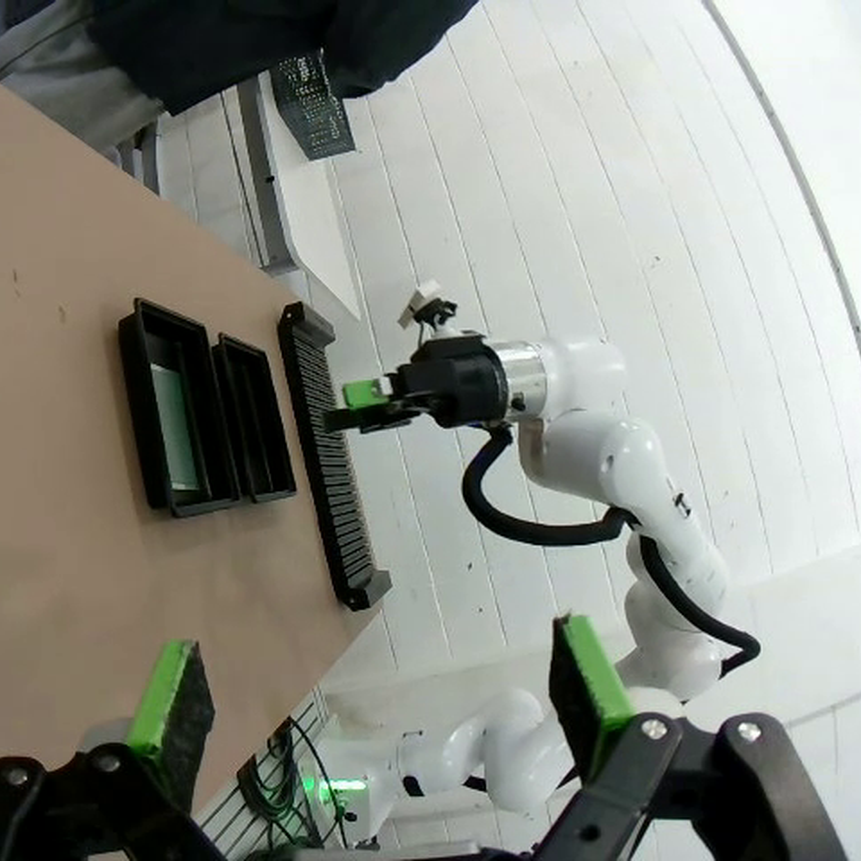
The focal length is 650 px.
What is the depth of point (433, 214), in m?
2.181
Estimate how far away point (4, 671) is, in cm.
30.1
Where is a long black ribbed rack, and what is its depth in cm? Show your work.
Pixel: (330, 467)
Edges: (296, 302), (366, 608)
Size in pixels = √((366 - 296)² + (608 - 302)²) = 314 px
True size ≈ 47.4 cm
Depth = focal length · true size / size in pixels = 650 · 47.4 / 314 = 98.1 cm
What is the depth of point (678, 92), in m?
2.035
